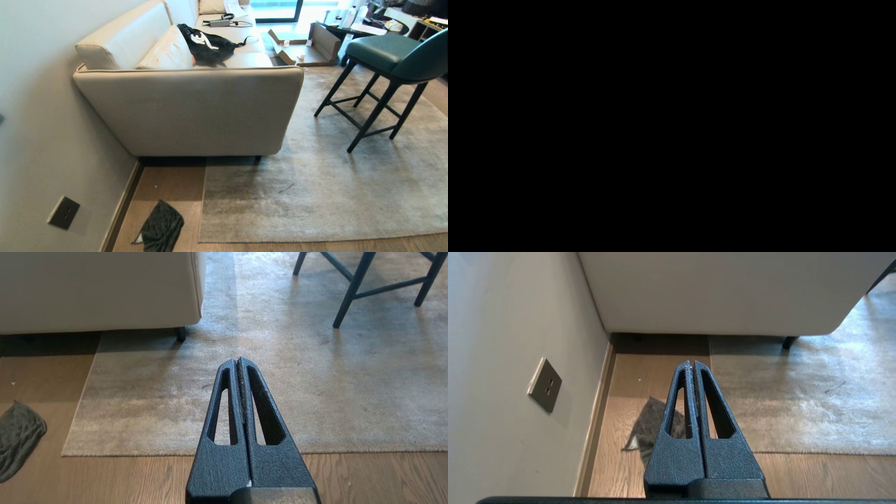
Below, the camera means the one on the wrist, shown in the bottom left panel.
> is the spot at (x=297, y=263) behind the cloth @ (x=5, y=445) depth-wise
Yes
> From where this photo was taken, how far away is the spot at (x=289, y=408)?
81.4 centimeters
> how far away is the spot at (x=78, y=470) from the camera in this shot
73.5 centimeters
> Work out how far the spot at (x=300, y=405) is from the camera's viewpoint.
81.8 centimeters
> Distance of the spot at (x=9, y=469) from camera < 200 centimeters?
Yes
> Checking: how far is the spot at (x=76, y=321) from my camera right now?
80.1 centimeters
